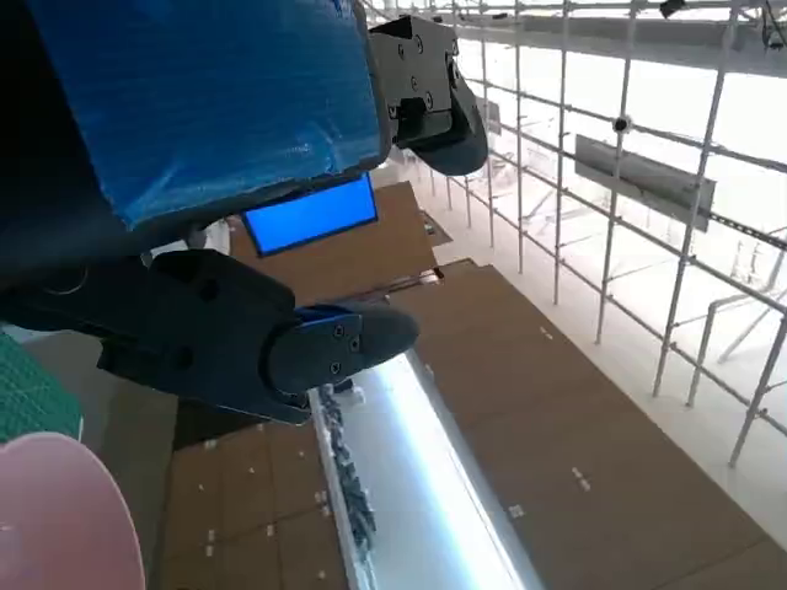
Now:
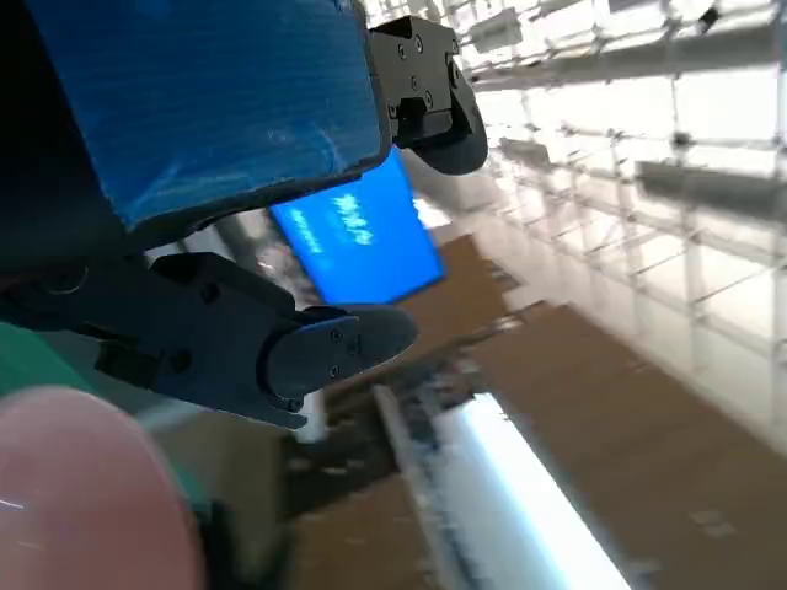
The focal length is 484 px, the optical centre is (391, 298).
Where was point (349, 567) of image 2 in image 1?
[247, 495]
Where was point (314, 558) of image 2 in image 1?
[212, 484]
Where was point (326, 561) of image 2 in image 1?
[224, 487]
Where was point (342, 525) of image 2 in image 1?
[244, 454]
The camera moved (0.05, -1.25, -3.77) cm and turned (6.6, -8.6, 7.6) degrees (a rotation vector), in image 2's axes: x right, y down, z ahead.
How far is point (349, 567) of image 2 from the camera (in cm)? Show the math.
In image 1: (247, 495)
Lens distortion: small
With the camera's turn undone = (247, 495) rotated by (-6.6, 8.6, -7.6) degrees = (349, 570)
Shift in y = 570 − 567 = 3 px, too small to triangulate
Depth by eye ≈ 226.7 cm
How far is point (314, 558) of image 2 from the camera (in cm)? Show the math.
In image 1: (212, 484)
Lens distortion: small
With the camera's turn undone = (212, 484) rotated by (-6.6, 8.6, -7.6) degrees = (313, 560)
Shift in y = 560 − 558 = 2 px, too small to triangulate
Depth by eye ≈ 235.5 cm
